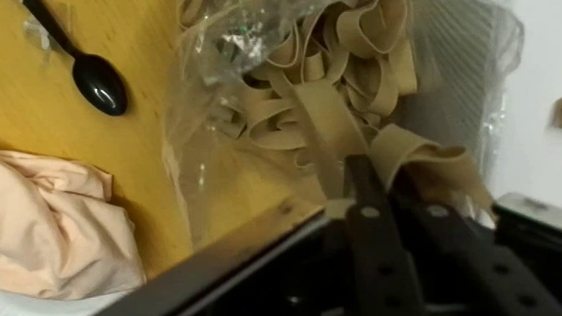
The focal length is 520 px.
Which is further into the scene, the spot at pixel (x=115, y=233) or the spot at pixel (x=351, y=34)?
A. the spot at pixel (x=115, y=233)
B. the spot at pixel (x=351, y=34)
A
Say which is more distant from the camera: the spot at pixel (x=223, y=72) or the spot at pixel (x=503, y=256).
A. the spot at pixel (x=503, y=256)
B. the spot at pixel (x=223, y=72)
B
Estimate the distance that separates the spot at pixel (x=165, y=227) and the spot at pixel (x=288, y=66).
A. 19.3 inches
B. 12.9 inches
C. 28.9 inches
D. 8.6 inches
B
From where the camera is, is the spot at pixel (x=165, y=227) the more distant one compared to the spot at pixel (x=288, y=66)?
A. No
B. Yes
B
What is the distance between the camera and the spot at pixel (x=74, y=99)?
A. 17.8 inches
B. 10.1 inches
A
